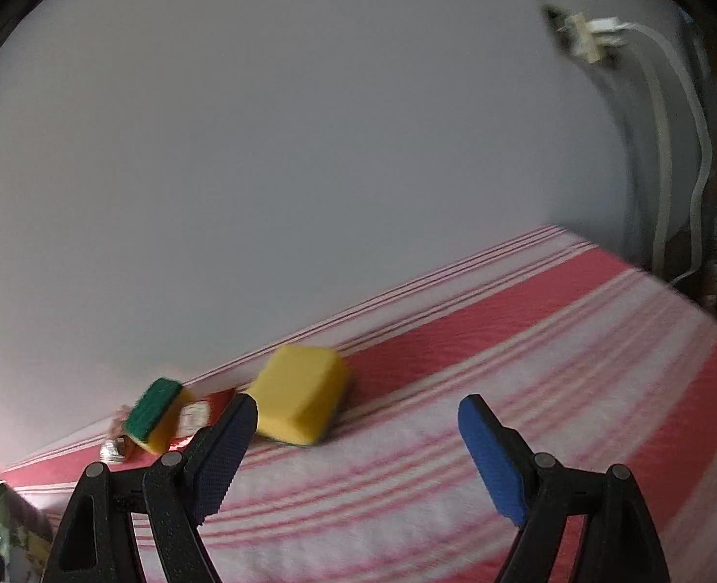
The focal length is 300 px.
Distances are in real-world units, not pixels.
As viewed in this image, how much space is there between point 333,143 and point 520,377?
0.709 feet

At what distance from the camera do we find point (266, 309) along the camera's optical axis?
26.9 centimetres

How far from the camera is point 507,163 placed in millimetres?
266

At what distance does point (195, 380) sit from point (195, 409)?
4.24 inches

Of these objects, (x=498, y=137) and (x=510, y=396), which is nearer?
(x=510, y=396)

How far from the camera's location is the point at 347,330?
250mm

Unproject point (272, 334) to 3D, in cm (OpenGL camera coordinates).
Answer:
(-8.4, -4.1, -28.2)

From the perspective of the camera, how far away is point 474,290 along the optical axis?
0.793 feet

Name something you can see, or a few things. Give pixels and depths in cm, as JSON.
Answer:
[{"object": "green-topped sponge", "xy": [156, 414], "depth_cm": 18.6}, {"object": "yellow sponge", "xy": [300, 402], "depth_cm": 16.0}]

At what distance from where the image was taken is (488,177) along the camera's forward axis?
0.882 ft

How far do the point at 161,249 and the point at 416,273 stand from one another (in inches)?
9.41

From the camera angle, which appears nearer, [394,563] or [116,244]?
[394,563]

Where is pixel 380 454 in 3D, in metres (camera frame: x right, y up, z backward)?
(0.012, -0.089, -0.147)

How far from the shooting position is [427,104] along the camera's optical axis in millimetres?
222

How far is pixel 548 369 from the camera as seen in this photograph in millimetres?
154

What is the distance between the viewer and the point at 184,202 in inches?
8.09

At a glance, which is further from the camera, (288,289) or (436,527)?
(288,289)

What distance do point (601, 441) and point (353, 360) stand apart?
176mm
